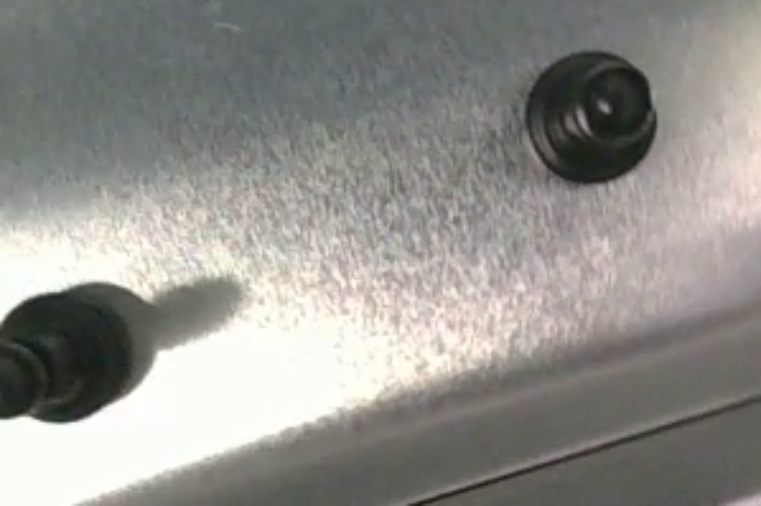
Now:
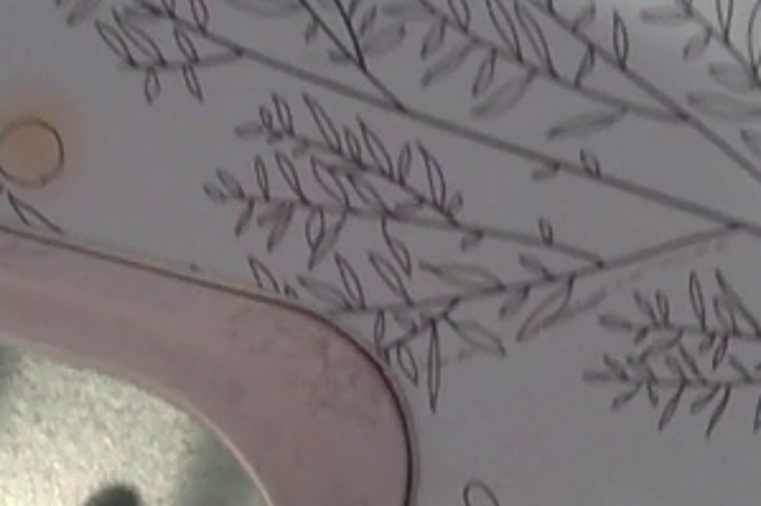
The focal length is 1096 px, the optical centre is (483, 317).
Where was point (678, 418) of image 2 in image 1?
out of view
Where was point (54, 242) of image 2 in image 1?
out of view
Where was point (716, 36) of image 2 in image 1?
out of view
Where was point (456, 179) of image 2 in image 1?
out of view
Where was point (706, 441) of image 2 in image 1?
out of view
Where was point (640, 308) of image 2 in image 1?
out of view
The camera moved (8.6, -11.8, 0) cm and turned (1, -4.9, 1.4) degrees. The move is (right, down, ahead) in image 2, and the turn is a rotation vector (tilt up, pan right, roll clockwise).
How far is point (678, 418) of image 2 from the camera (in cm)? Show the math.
In image 1: out of view, so can't triangulate
Depth ≈ 13.1 cm
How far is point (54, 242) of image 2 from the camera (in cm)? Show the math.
In image 1: out of view, so can't triangulate
Depth ≈ 13.2 cm
